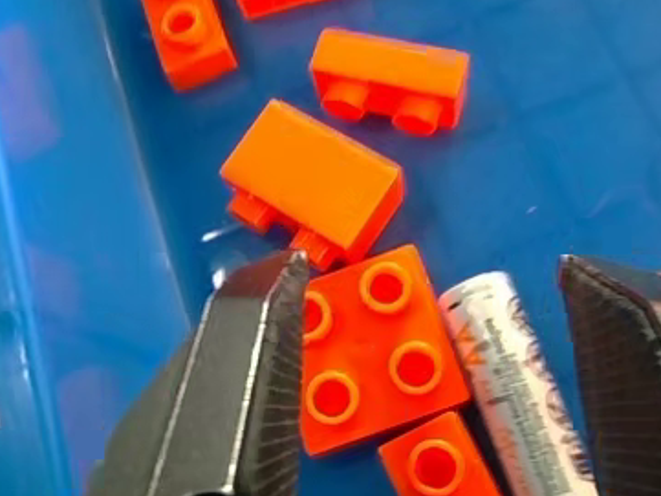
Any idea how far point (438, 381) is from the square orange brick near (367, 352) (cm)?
1.4 centimeters
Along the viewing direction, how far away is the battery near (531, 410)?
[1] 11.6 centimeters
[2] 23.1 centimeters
1
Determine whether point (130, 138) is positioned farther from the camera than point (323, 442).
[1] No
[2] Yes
2
